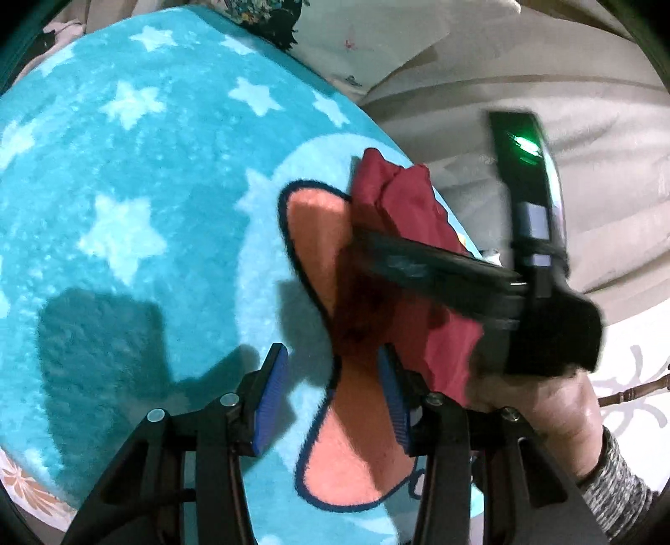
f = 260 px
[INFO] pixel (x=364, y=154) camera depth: 25.2 centimetres.
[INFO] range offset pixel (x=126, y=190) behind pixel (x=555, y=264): 4.1 centimetres.
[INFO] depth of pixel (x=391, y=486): 17.7 centimetres.
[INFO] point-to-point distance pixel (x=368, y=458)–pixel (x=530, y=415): 13.5 centimetres.
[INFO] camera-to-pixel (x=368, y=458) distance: 17.2 centimetres.
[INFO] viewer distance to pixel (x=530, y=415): 8.5 centimetres.
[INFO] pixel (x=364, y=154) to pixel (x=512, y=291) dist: 22.6 centimetres.
